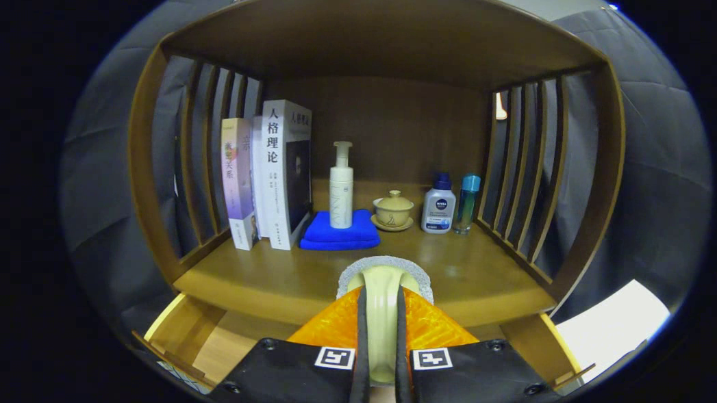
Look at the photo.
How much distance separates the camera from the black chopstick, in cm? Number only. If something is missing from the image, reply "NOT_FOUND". NOT_FOUND
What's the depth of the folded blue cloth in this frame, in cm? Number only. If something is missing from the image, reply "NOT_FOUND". 35.6
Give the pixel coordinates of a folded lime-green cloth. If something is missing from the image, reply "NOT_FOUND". NOT_FOUND
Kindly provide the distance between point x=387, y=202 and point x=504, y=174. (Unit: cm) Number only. 23.2
